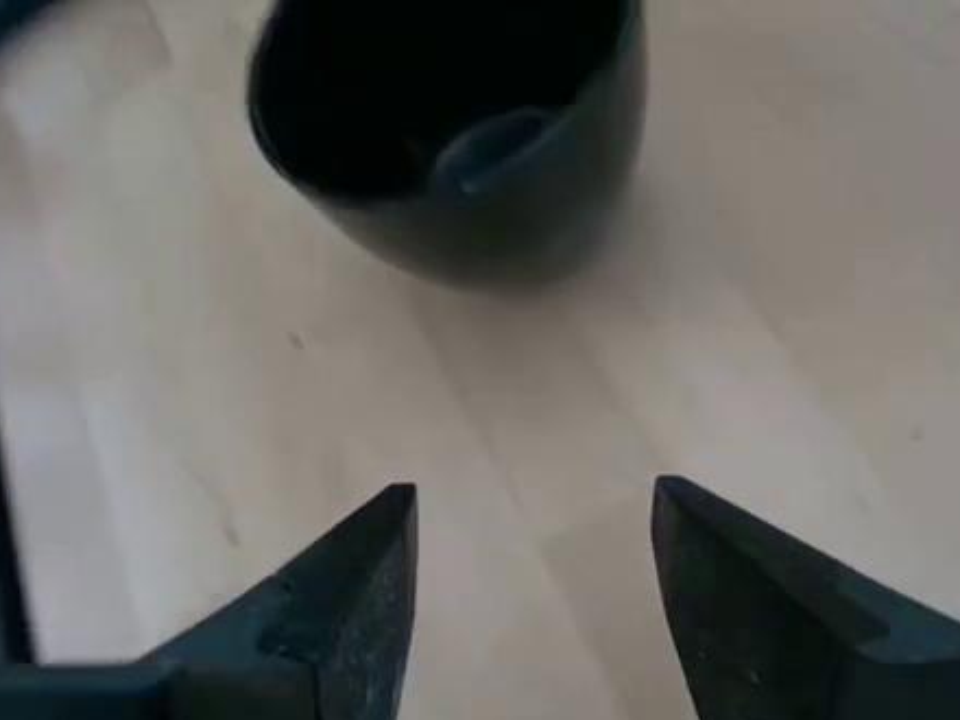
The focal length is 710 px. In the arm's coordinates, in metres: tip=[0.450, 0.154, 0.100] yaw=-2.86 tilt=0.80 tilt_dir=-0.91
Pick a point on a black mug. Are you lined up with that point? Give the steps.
Black mug: pixel (444, 110)
Where the gripper would land if lowered vertically: (643, 583)
Offset right in the image ≈ -0.052 m
Offset up in the image ≈ 0.164 m
Image right, in the arm's axes = (cos(yaw), sin(yaw)) = (cos(-2.86), sin(-2.86)) = (-0.961, -0.278)
Image up, in the arm's axes = (-sin(yaw), cos(yaw)) = (0.278, -0.961)
Move = offset right × image right + offset up × image up = -0.052 × (-0.961, -0.278) + 0.164 × (0.278, -0.961) = (0.096, -0.143) m
Target = tip + move = (0.450, 0.154) + (0.096, -0.143) = (0.546, 0.011) m
Length of the move = √(0.096² + (-0.143)²) = 0.172 m
Lined up (within 0.02 m)? 0.172 ≥ 0.02, so no
